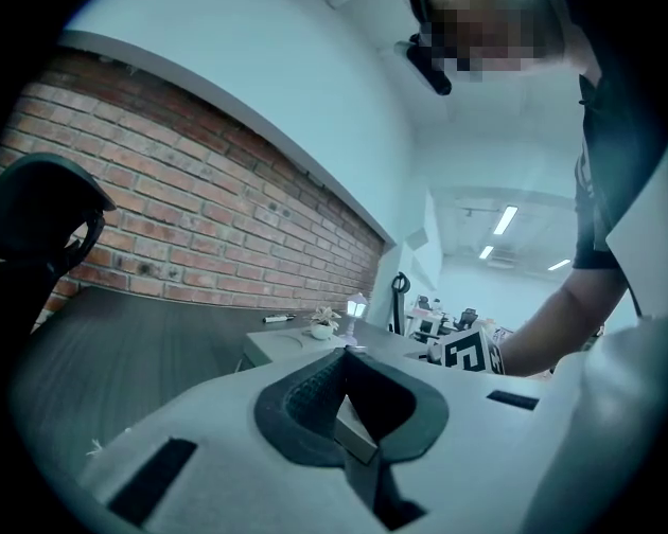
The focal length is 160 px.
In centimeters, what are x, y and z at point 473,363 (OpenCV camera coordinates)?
(15.8, 11.1, 12.9)

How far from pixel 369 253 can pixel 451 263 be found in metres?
4.820

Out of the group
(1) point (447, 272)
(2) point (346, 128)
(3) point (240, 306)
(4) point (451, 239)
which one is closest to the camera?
(3) point (240, 306)

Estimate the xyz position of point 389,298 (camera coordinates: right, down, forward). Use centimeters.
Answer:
(51.8, 29.3, 142.7)

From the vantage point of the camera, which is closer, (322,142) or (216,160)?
(216,160)

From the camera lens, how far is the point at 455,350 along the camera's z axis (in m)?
0.162

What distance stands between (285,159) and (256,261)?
1.576 feet

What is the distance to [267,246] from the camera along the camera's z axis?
0.661 metres

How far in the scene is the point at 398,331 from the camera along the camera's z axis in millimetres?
1092

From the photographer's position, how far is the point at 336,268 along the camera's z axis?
40.82 inches

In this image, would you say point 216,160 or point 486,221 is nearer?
point 216,160

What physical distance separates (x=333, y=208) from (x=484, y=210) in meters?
3.433

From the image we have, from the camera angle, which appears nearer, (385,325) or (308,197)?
(308,197)

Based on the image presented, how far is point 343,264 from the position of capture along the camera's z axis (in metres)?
1.079

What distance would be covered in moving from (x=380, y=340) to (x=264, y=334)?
546mm

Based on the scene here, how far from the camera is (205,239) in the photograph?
471 millimetres

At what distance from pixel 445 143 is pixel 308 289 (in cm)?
218.6

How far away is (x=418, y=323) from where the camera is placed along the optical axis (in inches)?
105.89

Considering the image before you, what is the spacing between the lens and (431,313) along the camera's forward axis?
7.348 feet

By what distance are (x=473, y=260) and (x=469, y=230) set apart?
1.553m

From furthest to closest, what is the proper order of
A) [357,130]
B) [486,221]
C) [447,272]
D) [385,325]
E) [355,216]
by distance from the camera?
[447,272] > [486,221] > [385,325] > [355,216] > [357,130]

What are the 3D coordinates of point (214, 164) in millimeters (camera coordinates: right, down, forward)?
(-424, -362, 438)

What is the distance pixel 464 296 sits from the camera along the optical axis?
4146 mm
